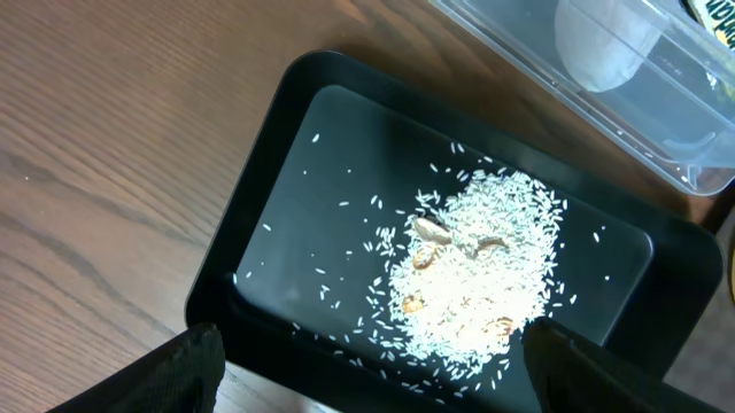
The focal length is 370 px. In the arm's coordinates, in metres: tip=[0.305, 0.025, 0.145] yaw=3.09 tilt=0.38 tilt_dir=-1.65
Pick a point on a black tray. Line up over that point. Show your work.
Black tray: at (384, 126)
Where the gripper would land: (366, 240)
Offset right in the picture ≈ 0.010 m
Offset up in the picture ≈ 0.075 m
Picture right, in the arm's axes = (cos(yaw), sin(yaw)) = (cos(3.09), sin(3.09)) = (-0.999, 0.052)
Picture up, in the arm's axes = (-sin(yaw), cos(yaw)) = (-0.052, -0.999)
Move = offset right · picture right + offset up · picture up = 0.010 · (-0.999, 0.052) + 0.075 · (-0.052, -0.999) = (-0.014, -0.074) m
Goal = tip + move = (0.305, 0.025) + (-0.014, -0.074) = (0.291, -0.049) m
Length of the move = √((-0.014)² + (-0.074)²) = 0.075 m
Lined up before the move (within 0.02 m)? 0.075 ≥ 0.02, so no
